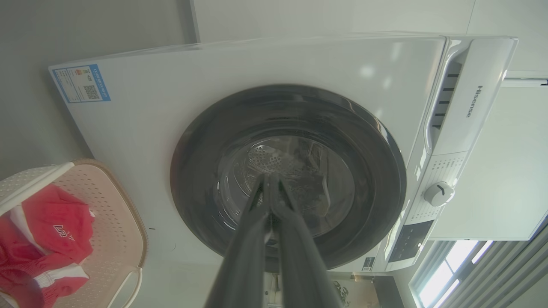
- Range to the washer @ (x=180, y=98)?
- Somewhere near 15.0 in.
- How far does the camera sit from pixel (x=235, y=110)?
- 13.8 in.
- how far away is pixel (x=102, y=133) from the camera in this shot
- That's 17.4 in.
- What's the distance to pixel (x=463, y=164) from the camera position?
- That's 16.4 in.
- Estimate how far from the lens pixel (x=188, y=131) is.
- 15.0 in or so.
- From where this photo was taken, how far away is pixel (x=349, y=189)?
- Looks like 17.3 in.
